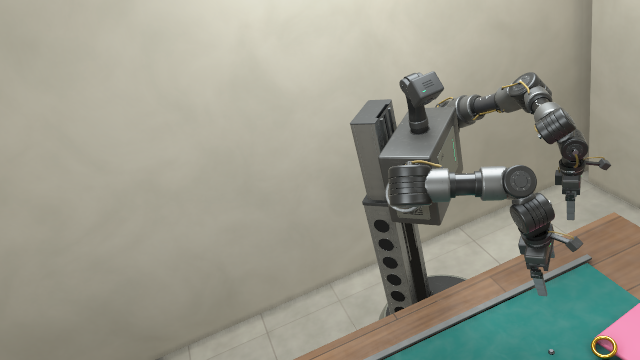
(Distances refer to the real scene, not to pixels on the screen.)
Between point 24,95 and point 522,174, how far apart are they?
1.85m

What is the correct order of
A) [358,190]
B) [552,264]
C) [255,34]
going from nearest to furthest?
[552,264] → [255,34] → [358,190]

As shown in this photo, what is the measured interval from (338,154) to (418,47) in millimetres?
646

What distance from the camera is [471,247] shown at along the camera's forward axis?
287.3 cm

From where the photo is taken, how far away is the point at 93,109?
2107 millimetres

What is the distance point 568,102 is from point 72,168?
261.1 centimetres

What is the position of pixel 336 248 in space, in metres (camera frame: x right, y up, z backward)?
(0.091, -0.377, -2.817)

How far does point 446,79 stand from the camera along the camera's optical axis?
2.60 metres

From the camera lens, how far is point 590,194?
3.01 metres

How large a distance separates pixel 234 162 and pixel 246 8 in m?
0.69

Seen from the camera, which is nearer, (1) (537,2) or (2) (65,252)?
(2) (65,252)

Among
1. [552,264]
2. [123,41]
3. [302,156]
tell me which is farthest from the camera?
[302,156]

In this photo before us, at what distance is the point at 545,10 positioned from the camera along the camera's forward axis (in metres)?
2.62

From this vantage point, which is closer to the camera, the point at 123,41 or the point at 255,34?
the point at 123,41

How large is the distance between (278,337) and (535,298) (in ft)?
4.91

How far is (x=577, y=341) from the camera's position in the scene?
1358 millimetres

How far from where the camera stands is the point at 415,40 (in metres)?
2.45

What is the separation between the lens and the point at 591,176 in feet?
10.08

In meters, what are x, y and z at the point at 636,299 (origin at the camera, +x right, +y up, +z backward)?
(0.880, -0.332, -1.424)

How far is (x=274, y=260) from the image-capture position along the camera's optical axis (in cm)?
271.5

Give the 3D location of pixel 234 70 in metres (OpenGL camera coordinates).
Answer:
(-0.372, 0.476, -2.229)

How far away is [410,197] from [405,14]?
1.48m
